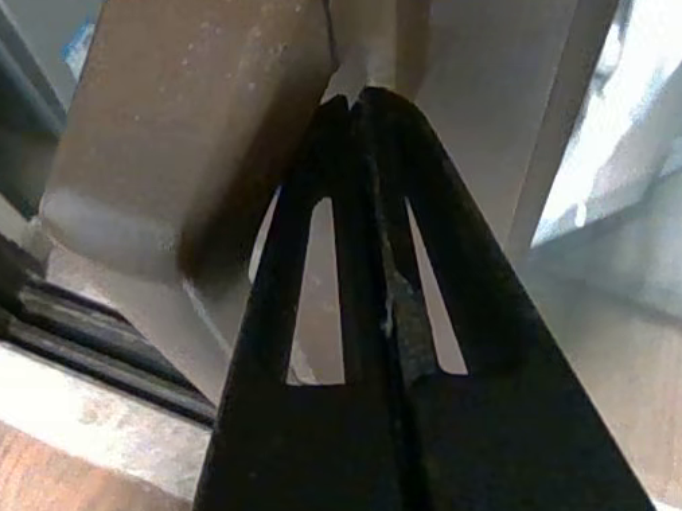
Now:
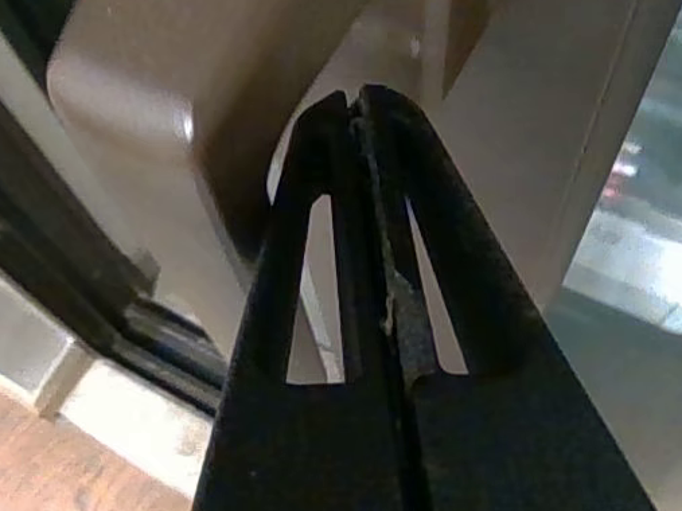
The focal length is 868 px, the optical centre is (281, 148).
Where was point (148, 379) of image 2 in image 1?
[46, 357]
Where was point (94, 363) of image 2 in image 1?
out of view
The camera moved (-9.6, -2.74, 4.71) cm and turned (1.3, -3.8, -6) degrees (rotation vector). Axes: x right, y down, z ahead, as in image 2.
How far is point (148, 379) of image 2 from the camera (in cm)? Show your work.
Match in image 1: (46, 357)
Lens distortion: small
Without the rotation = (46, 357) rotated by (-1.3, 3.8, 6) degrees = (84, 352)
Parallax in x = 84 - 148 = -64 px
Pixels from centre = 84 - 281 = -197 px
Depth = (focal length · move right - pixels from centre · move ahead) / parallax = (868 · (-9.6) - (-197) · 4.71) / (-64) = (-8332.8 - (-927.87)) / (-64) = -7404.93 / (-64) = 115.7 cm
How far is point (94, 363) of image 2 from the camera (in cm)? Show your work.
Match in image 1: out of view, so can't triangulate
Depth ≈ 117.9 cm
